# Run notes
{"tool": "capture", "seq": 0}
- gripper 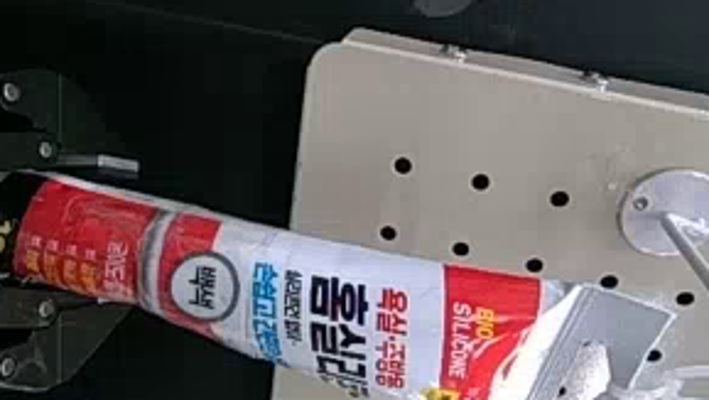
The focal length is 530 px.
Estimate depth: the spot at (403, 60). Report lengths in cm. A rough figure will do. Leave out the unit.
18
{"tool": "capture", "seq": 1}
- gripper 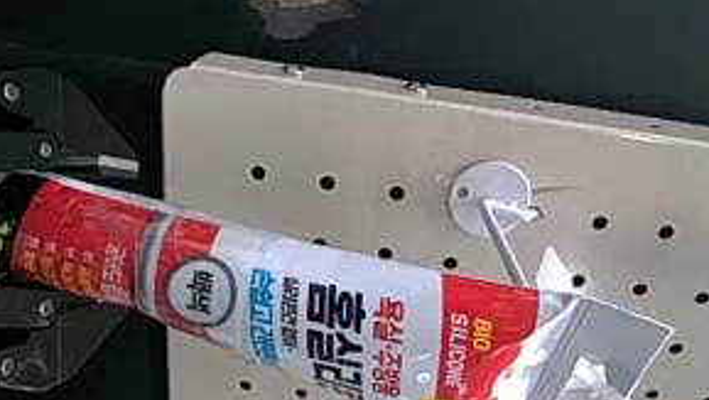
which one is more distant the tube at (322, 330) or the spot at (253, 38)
spot at (253, 38)
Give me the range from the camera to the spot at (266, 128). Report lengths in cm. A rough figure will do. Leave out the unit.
21
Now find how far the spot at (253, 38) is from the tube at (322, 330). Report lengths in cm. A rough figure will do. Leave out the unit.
18
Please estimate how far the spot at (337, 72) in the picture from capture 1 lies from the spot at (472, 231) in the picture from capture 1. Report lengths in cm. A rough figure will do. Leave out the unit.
9
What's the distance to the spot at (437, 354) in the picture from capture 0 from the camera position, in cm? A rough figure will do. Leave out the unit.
11
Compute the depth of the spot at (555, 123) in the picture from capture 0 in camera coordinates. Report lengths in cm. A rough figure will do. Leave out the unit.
18
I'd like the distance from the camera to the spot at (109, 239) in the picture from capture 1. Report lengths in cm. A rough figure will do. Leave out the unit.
12
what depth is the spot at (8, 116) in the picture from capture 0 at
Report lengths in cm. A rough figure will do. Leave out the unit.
12
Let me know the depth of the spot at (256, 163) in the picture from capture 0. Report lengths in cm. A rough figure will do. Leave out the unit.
25
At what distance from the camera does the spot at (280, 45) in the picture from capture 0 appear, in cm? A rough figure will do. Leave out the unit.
23
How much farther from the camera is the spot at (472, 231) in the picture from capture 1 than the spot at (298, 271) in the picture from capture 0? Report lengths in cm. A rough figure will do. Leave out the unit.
11
